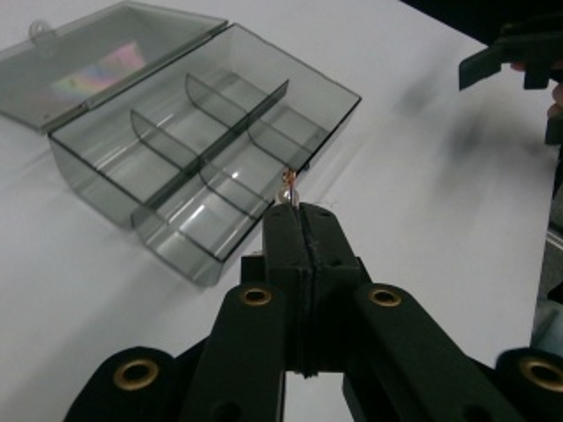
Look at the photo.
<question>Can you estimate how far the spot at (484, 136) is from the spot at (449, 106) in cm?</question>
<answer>4.7</answer>
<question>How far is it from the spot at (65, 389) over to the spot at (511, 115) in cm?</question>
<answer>48.1</answer>
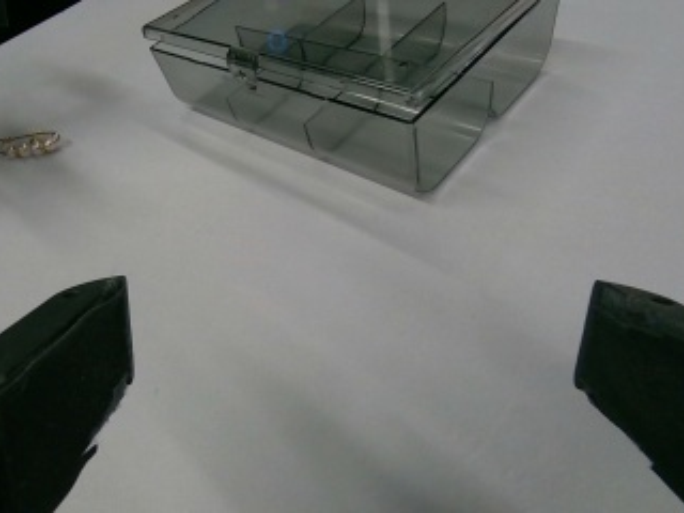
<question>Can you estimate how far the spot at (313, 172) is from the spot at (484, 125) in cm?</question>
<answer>8.4</answer>
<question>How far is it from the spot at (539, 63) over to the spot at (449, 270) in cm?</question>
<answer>13.1</answer>
